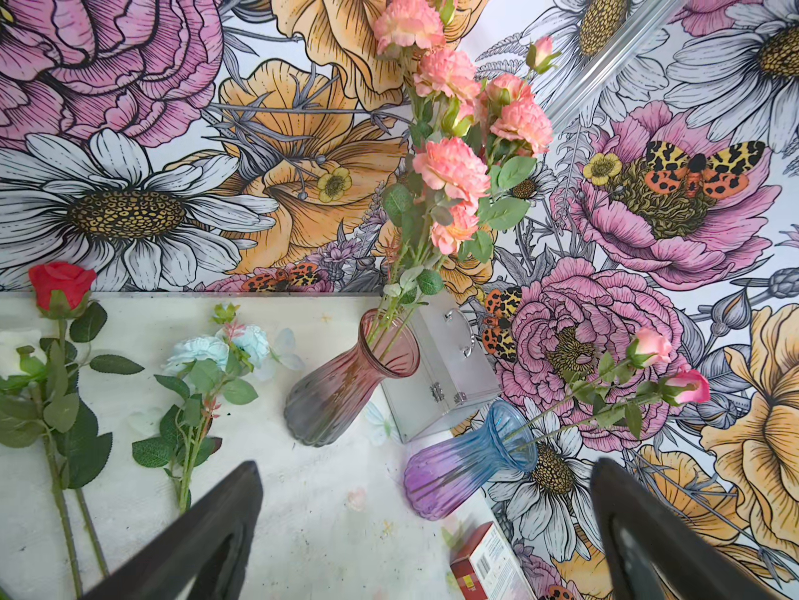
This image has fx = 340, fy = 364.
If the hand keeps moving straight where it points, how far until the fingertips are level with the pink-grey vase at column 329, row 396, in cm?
Around 29.5 cm to go.

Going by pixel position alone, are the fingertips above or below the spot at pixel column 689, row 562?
The fingertips appear above the spot at pixel column 689, row 562 in the photo.

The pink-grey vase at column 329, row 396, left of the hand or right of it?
Left, judging by the image.

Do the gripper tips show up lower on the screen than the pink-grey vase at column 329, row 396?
Yes.

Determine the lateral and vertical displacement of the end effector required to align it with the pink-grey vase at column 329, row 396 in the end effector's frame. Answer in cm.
The alignment correction needed for the pink-grey vase at column 329, row 396 in the end effector's frame is 14.2 cm to the left and 24.8 cm down.

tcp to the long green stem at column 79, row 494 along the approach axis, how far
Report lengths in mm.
Looks like 147 mm.

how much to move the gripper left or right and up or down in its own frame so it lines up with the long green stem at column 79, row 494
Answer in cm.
Go 34.4 cm to the left and 22.8 cm down.

